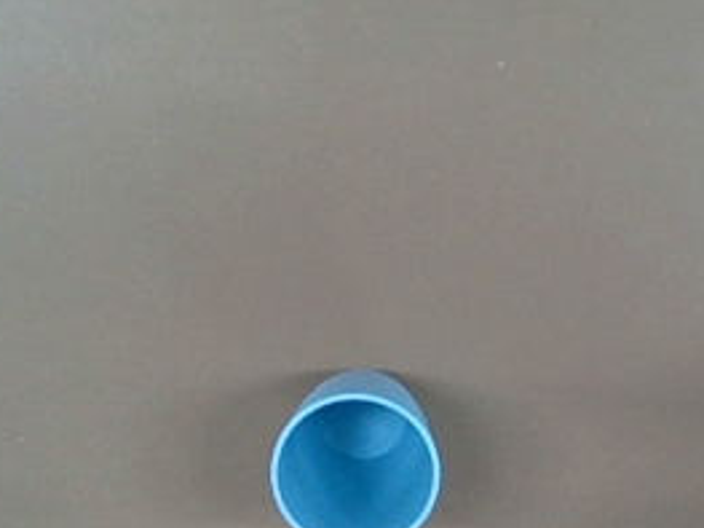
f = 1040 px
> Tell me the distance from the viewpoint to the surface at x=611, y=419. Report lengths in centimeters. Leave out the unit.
57.2
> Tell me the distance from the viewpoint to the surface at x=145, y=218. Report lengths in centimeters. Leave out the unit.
57.1
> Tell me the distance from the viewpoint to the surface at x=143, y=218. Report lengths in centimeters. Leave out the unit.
57.1
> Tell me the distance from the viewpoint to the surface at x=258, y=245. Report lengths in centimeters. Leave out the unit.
57.0
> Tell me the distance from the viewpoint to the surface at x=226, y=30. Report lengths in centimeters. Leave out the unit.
55.6
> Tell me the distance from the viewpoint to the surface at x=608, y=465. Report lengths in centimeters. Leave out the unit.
57.5
